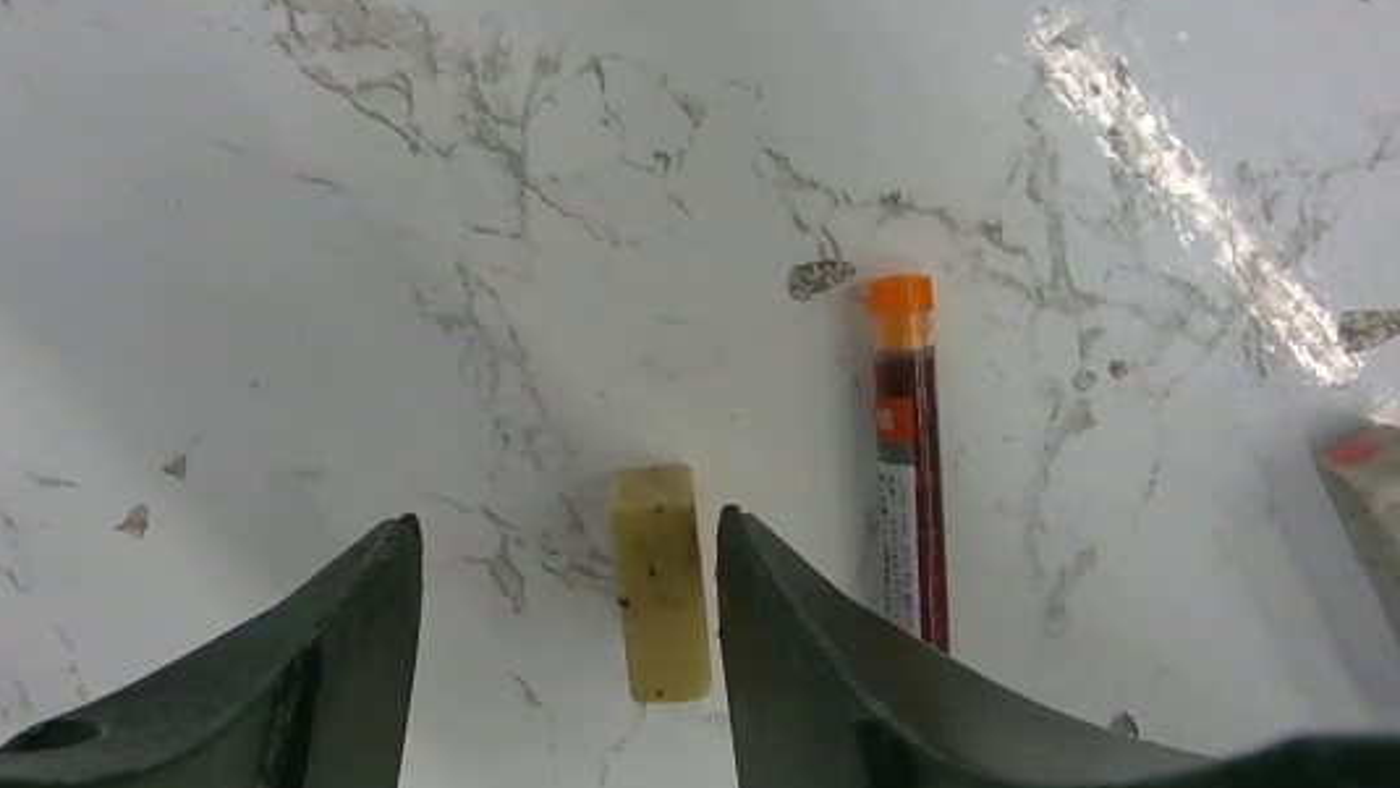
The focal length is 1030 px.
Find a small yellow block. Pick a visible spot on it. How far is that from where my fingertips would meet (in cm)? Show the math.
Where the fingertips would meet: pixel (566, 541), depth ~ 14.9 cm
Small yellow block: pixel (652, 506), depth ~ 15.4 cm
Forward = object depth - fingertip depth = 15.4 - 14.9 = 0.5 cm
Right of the fingertips ~ 1.3 cm
Down from the fingertips ~ -0.5 cm
Distance = sqrt(forward**2 + right**2 + down**2) = sqrt(0.5**2 + 1.3**2 + (-0.5)**2) = 1.5 cm
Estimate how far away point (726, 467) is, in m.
0.170
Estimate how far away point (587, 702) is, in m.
0.182
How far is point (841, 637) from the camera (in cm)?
9.6
